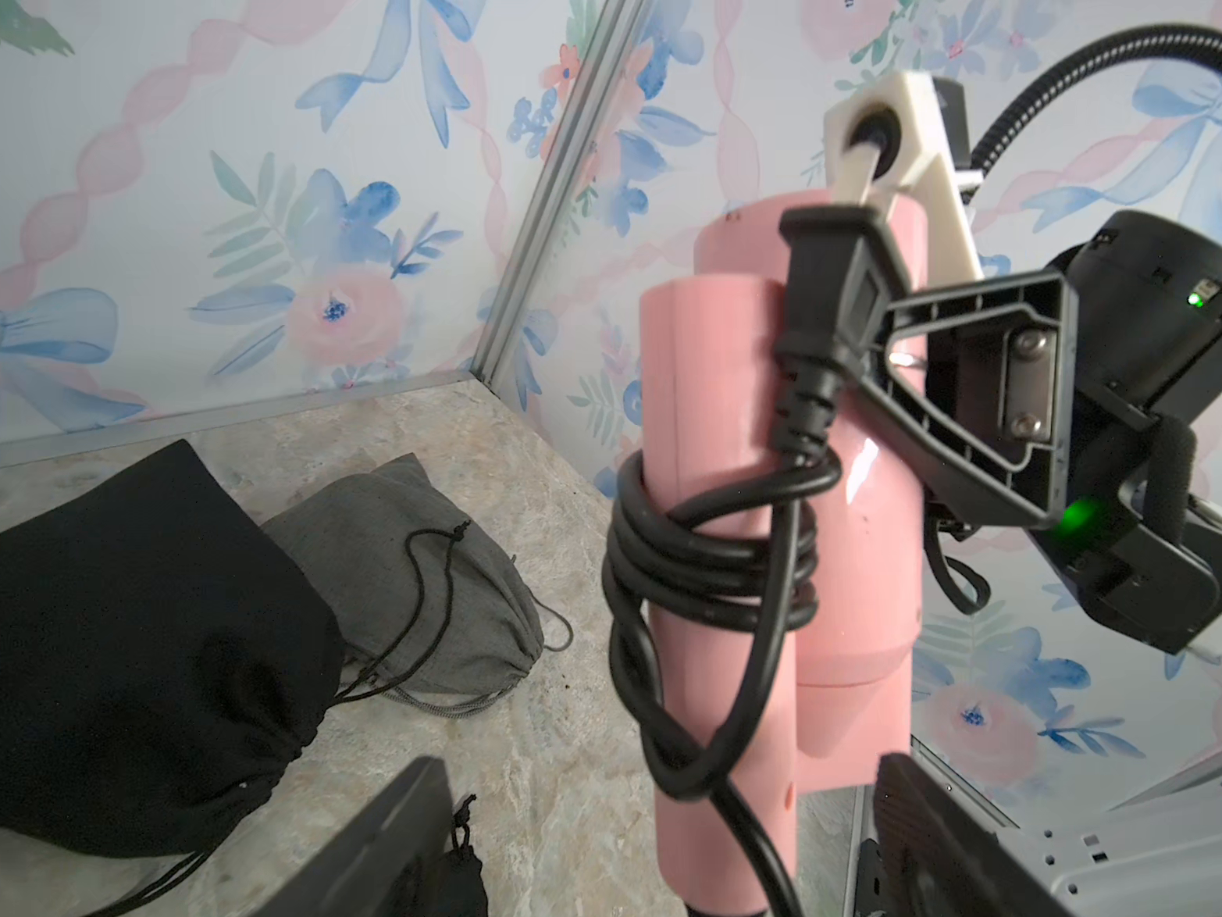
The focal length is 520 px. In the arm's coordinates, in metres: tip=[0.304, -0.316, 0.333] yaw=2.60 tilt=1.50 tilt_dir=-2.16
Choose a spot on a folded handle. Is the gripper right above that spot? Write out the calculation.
Folded handle: pixel (705, 389)
Where the gripper would land: (658, 781)
Error right in the image ~ -0.019 m, after correcting for the viewing angle (in raw pixels, the point is right of the landing spot)
Error up in the image ~ 0.039 m
Image right, in the arm's axes = (cos(yaw), sin(yaw)) = (cos(2.60), sin(2.60)) = (-0.857, 0.516)
Image up, in the arm's axes = (-sin(yaw), cos(yaw)) = (-0.516, -0.857)
Move = error right * image right + error up * image up = -0.019 * (-0.857, 0.516) + 0.039 * (-0.516, -0.857) = (-0.004, -0.043) m
Goal = tip + move = (0.304, -0.316) + (-0.004, -0.043) = (0.300, -0.359) m
Length of the move = sqrt((-0.004)**2 + (-0.043)**2) = 0.043 m
Lined up (within 0.02 m)? 0.043 >= 0.02, so no
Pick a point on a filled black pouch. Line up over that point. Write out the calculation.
Filled black pouch: pixel (104, 649)
Where the gripper would land: (658, 781)
Error right in the image ~ -0.188 m
Error up in the image ~ 0.125 m
Image right, in the arm's axes = (cos(yaw), sin(yaw)) = (cos(2.60), sin(2.60)) = (-0.857, 0.516)
Image up, in the arm's axes = (-sin(yaw), cos(yaw)) = (-0.516, -0.857)
Move = error right * image right + error up * image up = -0.188 * (-0.857, 0.516) + 0.125 * (-0.516, -0.857) = (0.097, -0.204) m
Goal = tip + move = (0.304, -0.316) + (0.097, -0.204) = (0.401, -0.520) m
Length of the move = sqrt(0.097**2 + (-0.204)**2) = 0.226 m
Lined up already (within 0.02 m)? 0.226 >= 0.02, so no
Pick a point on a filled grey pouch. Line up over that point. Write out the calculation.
Filled grey pouch: pixel (428, 569)
Where the gripper would land: (658, 781)
Error right in the image ~ -0.074 m
Error up in the image ~ 0.266 m
Image right, in the arm's axes = (cos(yaw), sin(yaw)) = (cos(2.60), sin(2.60)) = (-0.857, 0.516)
Image up, in the arm's axes = (-sin(yaw), cos(yaw)) = (-0.516, -0.857)
Move = error right * image right + error up * image up = -0.074 * (-0.857, 0.516) + 0.266 * (-0.516, -0.857) = (-0.074, -0.266) m
Goal = tip + move = (0.304, -0.316) + (-0.074, -0.266) = (0.230, -0.582) m
Length of the move = sqrt((-0.074)**2 + (-0.266)**2) = 0.276 m
Lined up already (within 0.02 m)? 0.276 >= 0.02, so no
